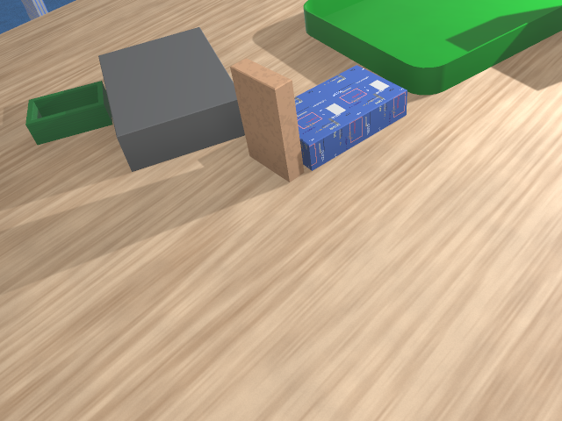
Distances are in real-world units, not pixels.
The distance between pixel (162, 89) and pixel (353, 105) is 7.1 inches.
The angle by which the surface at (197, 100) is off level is 0°.
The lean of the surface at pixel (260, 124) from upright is 0°.
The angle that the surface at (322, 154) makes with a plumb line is 0°.
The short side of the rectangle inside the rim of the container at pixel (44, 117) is 1.5 inches.
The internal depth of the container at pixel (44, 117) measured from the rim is 0.8 inches.
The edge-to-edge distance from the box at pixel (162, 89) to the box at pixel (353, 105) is 0.7 inches.
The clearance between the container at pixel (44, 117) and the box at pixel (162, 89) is 0.2 inches.
